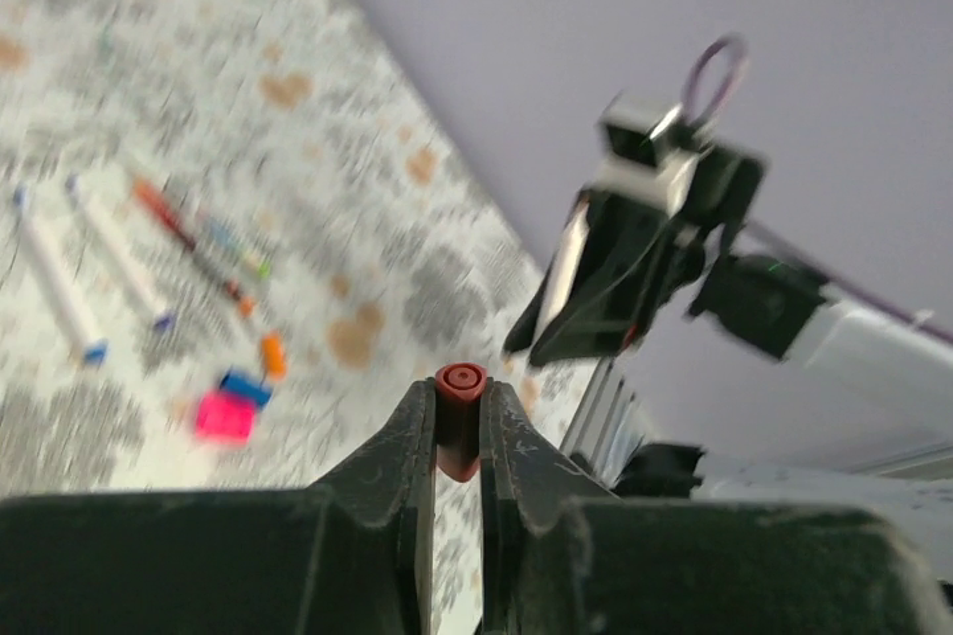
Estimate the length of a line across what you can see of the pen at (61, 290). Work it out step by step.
Actual span ~ 11.3 cm
Opposite edges: (14, 195), (98, 363)
Apparent span = sqrt((98 - 14)**2 + (363 - 195)**2) = 188 px
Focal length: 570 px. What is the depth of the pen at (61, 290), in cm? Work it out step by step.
Depth = focal length * actual span / apparent span = 570 * 11.3 / 188 = 34.3 cm
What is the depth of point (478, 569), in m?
0.470
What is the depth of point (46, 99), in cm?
37.3
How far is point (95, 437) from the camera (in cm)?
30.9
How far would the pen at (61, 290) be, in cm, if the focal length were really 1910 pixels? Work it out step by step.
Depth = focal length * actual span / apparent span = 1910 * 11.3 / 188 = 114.8 cm
